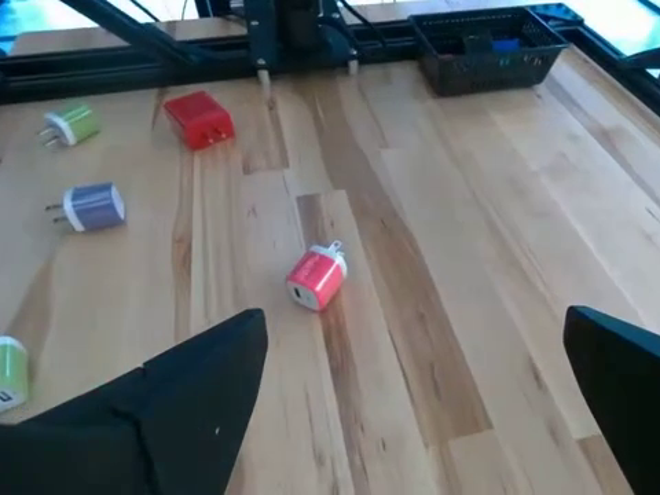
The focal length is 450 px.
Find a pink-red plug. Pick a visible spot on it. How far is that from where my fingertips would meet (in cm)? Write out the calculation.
Where the fingertips would meet: at (427, 322), depth ≈ 10.9 cm
Pink-red plug: at (316, 279), depth ≈ 30.1 cm
Ahead = object depth − fingertip depth = 30.1 − 10.9 = 19.2 cm
Right of the fingertips ≈ -5.5 cm
Down from the fingertips ≈ 0.4 cm
Total distance = √(ahead² + right² + down²) = √(19.2² + (-5.5)² + 0.4²) = 20.0 cm
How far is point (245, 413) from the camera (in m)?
0.093
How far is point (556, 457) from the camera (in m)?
0.254
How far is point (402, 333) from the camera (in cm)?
30.6
